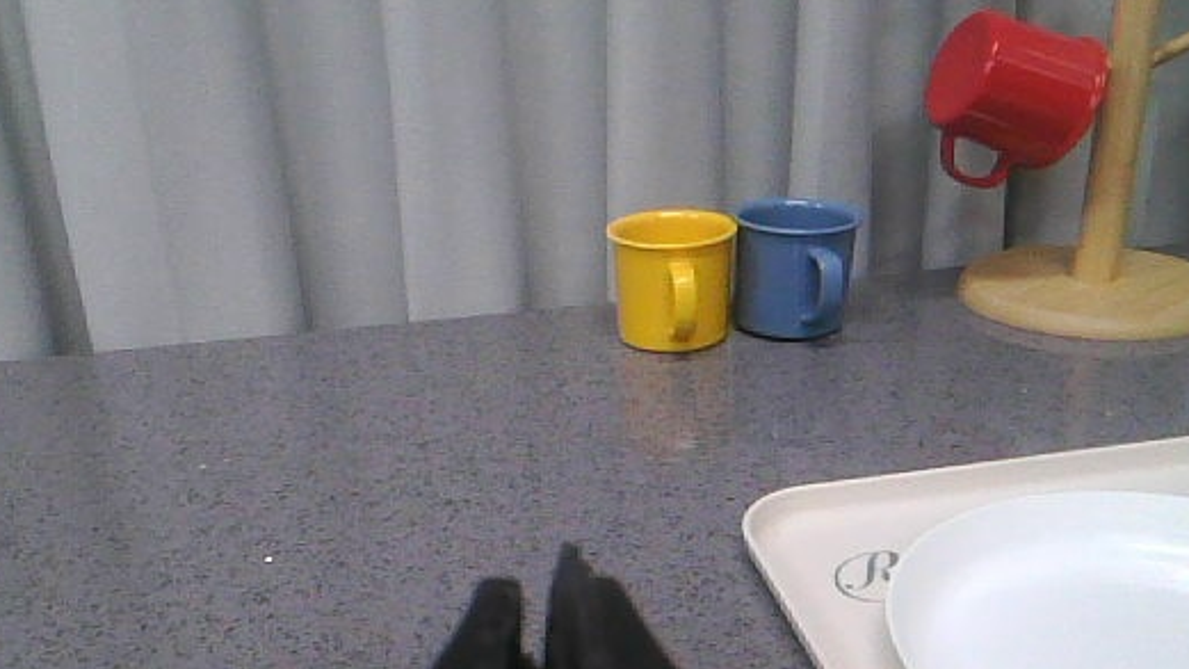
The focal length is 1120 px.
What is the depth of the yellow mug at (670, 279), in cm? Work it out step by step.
Actual span: about 6.5 cm
Endpoints: (617, 279), (729, 279)
Span in the image = 729 - 617 = 112 px
Distance = focal length * actual span / span in the image = 1120 * 6.5 / 112 = 65.0 cm
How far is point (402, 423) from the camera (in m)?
0.59
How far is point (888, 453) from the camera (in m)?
0.53
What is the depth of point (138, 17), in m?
0.63
